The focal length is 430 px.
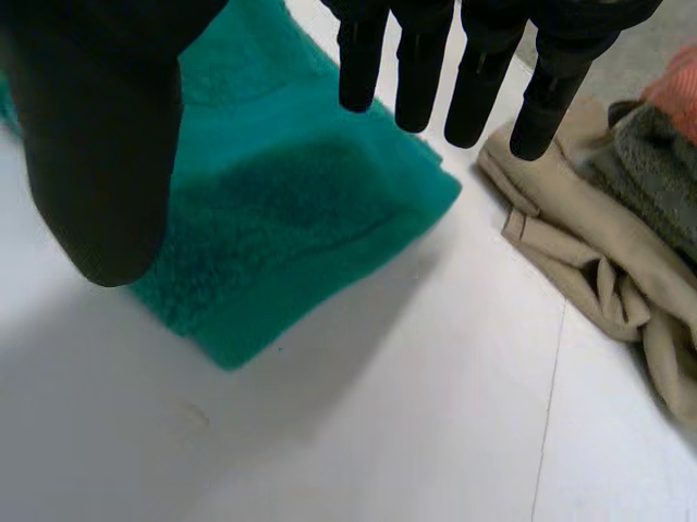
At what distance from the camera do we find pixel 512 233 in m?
0.27

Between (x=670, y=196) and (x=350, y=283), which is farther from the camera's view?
(x=670, y=196)

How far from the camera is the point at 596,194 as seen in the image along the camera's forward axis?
0.25m

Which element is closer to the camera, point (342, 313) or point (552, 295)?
point (342, 313)

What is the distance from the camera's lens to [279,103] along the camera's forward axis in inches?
8.44

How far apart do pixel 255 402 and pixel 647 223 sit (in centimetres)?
24.1

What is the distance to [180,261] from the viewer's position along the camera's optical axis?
145 mm

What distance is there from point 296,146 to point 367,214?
0.05 meters

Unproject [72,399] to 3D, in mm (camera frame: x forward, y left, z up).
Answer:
(108, 69, -36)

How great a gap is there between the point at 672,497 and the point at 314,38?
1.101ft

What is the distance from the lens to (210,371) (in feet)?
0.43

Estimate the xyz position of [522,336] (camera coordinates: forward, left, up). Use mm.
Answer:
(222, -92, -41)

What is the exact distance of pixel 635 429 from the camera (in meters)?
0.23

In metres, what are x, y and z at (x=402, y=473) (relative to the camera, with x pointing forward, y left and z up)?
(0.144, -0.019, -0.073)

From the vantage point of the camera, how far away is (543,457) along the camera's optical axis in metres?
0.18

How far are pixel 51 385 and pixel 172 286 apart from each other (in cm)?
4.3

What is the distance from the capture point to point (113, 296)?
0.420 feet

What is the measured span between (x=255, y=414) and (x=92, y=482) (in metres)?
0.04

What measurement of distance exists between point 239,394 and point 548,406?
150 mm

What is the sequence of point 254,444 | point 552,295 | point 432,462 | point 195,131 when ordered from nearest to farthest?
point 254,444 → point 432,462 → point 195,131 → point 552,295

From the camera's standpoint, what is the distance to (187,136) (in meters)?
0.17

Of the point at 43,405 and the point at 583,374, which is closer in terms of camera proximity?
the point at 43,405

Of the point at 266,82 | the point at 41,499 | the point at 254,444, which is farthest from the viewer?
the point at 266,82
